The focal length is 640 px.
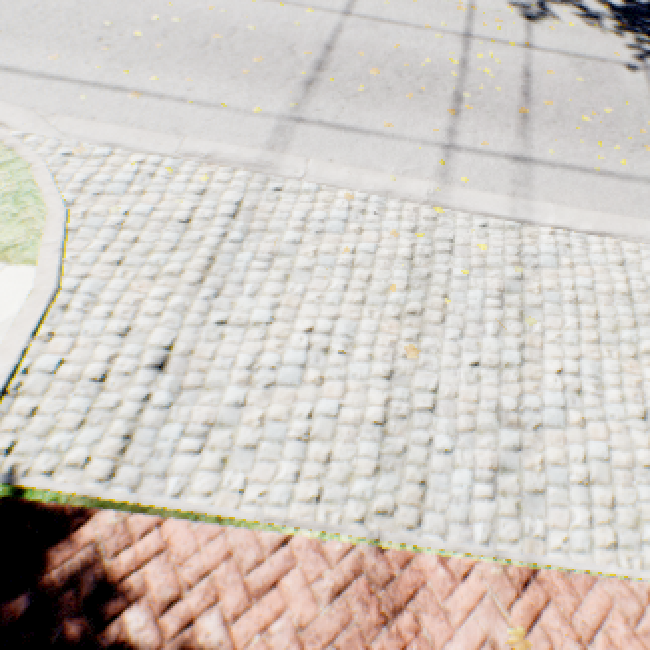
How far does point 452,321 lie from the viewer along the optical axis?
5.54 metres

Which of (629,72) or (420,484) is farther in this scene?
(629,72)

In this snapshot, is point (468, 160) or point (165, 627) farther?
point (468, 160)

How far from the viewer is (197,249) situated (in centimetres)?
603

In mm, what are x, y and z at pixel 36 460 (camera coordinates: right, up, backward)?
(-1880, -846, -4993)

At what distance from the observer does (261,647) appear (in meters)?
4.21

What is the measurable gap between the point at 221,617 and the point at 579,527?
2414 millimetres

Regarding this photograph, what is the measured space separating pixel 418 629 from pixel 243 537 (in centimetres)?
126

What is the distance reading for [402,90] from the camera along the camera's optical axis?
762cm

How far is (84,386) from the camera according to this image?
208 inches

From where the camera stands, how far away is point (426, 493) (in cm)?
477

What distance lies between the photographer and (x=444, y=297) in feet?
18.7

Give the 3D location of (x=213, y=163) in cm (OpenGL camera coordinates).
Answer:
(-112, 170, -673)

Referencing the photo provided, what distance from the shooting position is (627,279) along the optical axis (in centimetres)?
583

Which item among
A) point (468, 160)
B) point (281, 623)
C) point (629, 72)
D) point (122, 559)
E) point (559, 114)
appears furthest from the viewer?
point (629, 72)

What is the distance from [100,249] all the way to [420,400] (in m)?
3.10

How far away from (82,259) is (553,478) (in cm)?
430

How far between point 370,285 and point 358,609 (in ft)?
8.35

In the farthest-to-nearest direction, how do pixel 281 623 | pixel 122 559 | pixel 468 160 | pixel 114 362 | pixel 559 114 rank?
pixel 559 114 > pixel 468 160 > pixel 114 362 > pixel 122 559 > pixel 281 623

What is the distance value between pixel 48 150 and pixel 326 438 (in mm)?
4214

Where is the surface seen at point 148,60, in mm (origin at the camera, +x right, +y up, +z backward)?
(-2118, 3234, -7807)

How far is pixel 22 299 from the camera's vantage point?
5652 millimetres

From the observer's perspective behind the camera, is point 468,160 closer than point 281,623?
No
